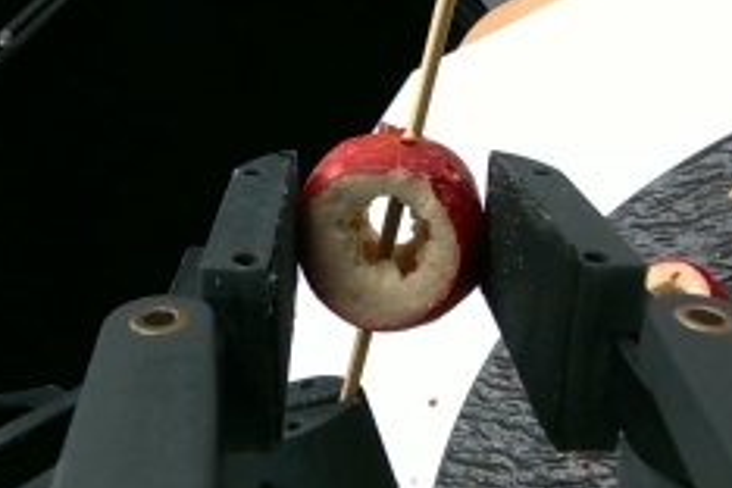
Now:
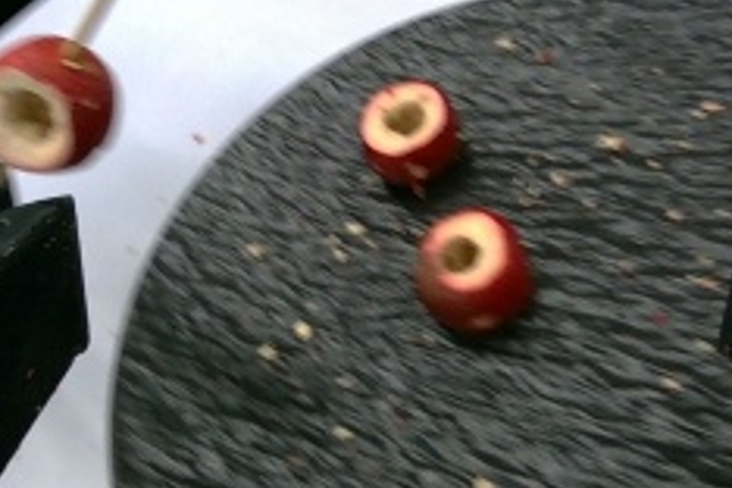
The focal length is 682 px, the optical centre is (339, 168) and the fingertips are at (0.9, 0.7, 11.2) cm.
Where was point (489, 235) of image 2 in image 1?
out of view
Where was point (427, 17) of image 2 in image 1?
[635, 197]
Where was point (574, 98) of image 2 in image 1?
out of view
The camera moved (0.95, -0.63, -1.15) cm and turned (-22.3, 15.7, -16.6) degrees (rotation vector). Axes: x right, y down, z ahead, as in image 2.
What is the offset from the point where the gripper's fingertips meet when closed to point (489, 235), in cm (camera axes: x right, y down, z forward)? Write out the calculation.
Same point in image 1: out of view, so can't triangulate
Depth by eye ≈ 16.4 cm
Right of the camera = (x - centre x) * depth / focal length = (489 - 339) * 16.4 / 682 = 3.6 cm
Down from the camera = (y - centre y) * depth / focal length = (235 - 168) * 16.4 / 682 = 1.6 cm
From the fingertips = (right, down, depth) - fingertips = (3.6, 1.6, 16.4) - (0.9, 0.7, 11.2) = (2.7, 0.9, 5.2) cm
Would the fingertips close on that exact spot? no
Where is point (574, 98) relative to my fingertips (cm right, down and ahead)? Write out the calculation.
Same point in image 1: out of view, so can't triangulate
Depth by eye ≈ 19.9 cm
Right of the camera = (x - centre x) * depth / focal length = (574 - 339) * 19.9 / 682 = 6.9 cm
Down from the camera = (y - centre y) * depth / focal length = (98 - 168) * 19.9 / 682 = -2.0 cm
From the fingertips = (right, down, depth) - fingertips = (6.9, -2.0, 19.9) - (0.9, 0.7, 11.2) = (6.0, -2.7, 8.7) cm
Would the fingertips close on that exact spot? no
